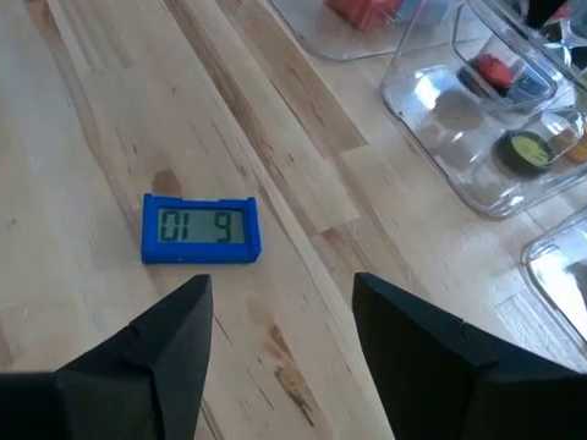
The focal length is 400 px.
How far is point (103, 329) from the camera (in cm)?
18.7
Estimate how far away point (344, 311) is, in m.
0.221
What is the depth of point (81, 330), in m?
0.185
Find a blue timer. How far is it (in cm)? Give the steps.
Position in the image: (199, 229)
Opposite edges: (141, 228), (259, 228)
Size in the image = 259 − 141 = 118 px
Physical size ≈ 6.2 cm
Depth = focal length × physical size ÷ size in the image = 400 × 6.2 ÷ 118 = 21.0 cm
